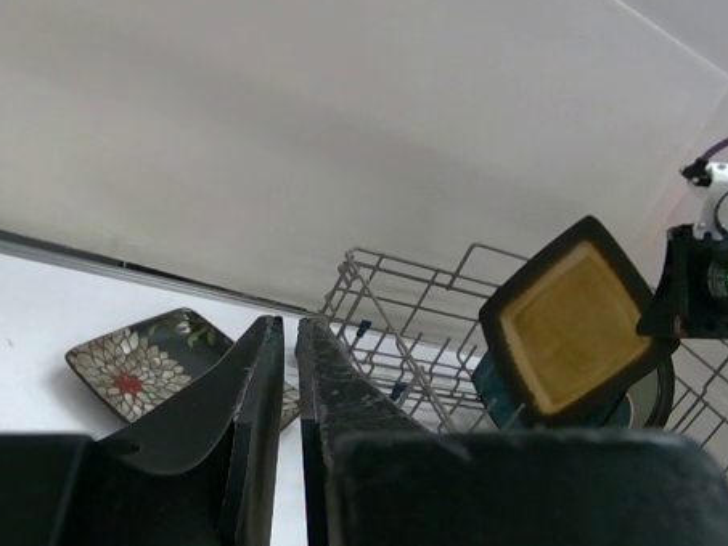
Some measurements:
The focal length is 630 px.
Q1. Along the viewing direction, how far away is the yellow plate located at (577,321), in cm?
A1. 67.4 centimetres

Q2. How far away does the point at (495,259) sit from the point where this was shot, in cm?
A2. 100.2 centimetres

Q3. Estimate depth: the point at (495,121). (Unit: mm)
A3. 866 millimetres

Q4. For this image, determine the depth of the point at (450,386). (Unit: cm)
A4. 90.5 centimetres

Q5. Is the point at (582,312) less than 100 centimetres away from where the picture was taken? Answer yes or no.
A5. yes

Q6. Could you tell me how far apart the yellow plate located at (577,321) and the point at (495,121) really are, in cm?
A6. 32.4 centimetres

